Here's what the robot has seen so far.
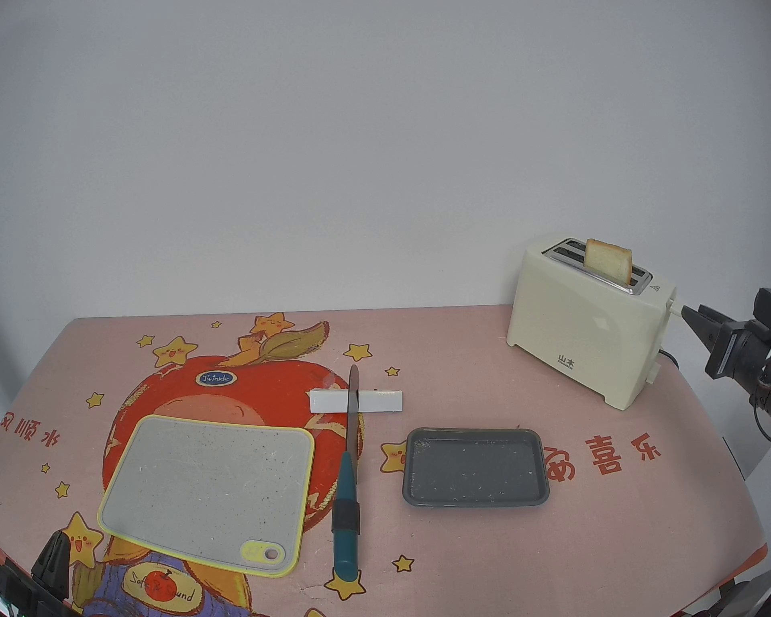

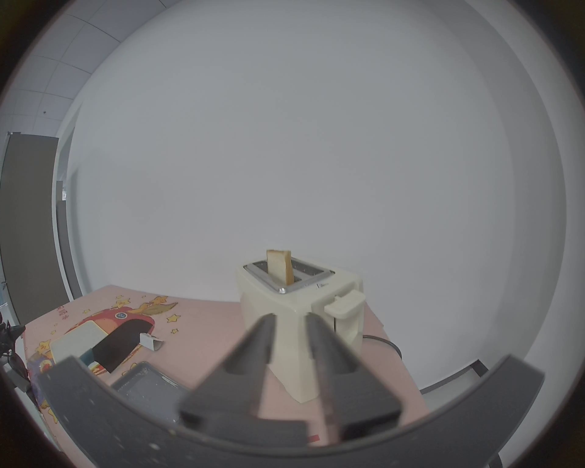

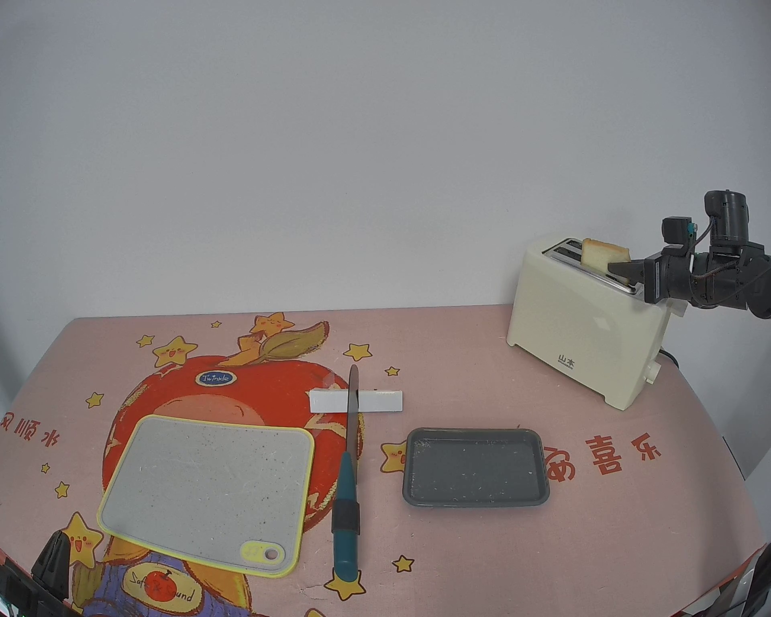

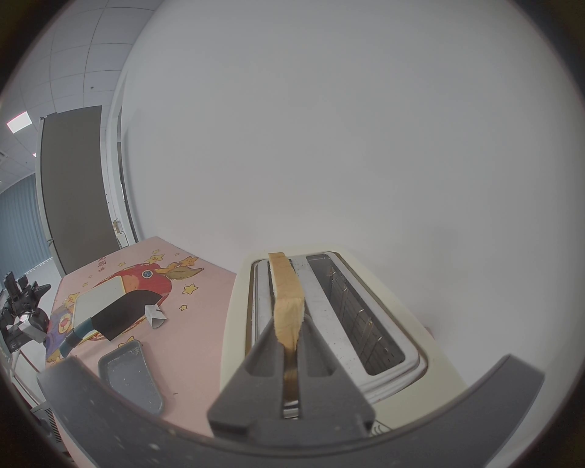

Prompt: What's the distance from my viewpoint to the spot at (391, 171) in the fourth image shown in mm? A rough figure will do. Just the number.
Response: 175

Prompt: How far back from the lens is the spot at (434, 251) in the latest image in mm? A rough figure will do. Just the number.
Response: 172

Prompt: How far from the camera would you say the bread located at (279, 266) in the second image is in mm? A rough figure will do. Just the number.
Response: 220

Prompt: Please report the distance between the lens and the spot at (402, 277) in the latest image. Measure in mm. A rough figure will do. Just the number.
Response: 205

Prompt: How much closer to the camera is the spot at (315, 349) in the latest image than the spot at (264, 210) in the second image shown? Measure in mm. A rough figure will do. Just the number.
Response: 338

